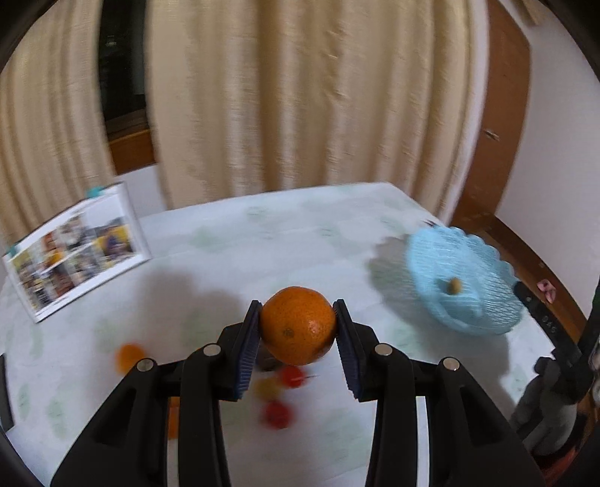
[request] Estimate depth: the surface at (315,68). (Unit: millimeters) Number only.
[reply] 518
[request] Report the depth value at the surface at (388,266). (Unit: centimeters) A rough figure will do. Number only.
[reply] 34
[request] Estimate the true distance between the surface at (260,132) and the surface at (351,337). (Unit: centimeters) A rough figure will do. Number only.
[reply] 68
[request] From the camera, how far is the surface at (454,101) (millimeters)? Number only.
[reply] 620
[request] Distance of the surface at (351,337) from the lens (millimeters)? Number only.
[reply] 88
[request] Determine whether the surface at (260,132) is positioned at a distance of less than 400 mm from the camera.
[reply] No.
